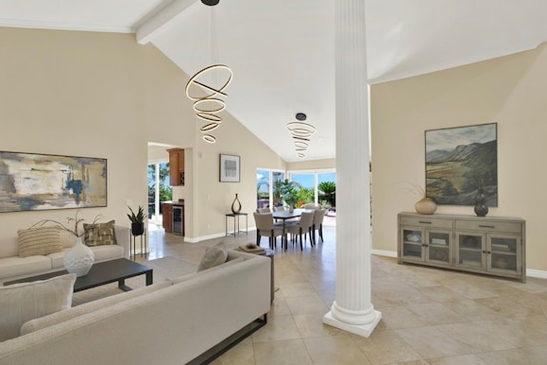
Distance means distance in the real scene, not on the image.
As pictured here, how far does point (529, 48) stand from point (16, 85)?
7803mm

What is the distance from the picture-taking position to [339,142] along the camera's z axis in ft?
9.18

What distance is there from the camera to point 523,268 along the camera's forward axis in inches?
150

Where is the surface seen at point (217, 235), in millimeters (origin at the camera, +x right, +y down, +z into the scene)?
(-1550, 1497, 7531)

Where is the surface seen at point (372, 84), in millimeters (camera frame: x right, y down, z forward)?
(1963, -1925, 5426)

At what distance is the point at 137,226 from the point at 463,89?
20.8 feet

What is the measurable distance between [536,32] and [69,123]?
7.39 m

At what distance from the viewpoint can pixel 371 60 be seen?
4898 millimetres

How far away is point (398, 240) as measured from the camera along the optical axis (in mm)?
4809

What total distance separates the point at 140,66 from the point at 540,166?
7.29 meters

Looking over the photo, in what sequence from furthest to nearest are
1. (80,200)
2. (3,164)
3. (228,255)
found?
(80,200)
(3,164)
(228,255)

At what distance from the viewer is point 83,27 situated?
4.90 m

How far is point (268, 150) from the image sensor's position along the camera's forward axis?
31.0 ft

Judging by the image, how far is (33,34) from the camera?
445cm

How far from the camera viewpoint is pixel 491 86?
4361 mm

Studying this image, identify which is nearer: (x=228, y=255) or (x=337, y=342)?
(x=337, y=342)

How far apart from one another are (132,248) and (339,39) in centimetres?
540

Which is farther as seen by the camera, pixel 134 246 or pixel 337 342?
pixel 134 246

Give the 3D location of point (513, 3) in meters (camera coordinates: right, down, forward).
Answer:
(3.03, -2.26, 3.49)

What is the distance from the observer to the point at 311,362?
2167mm

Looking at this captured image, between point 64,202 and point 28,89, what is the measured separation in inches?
74.1

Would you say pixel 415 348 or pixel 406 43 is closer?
pixel 415 348

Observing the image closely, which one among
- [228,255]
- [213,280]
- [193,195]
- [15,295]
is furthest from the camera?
[193,195]
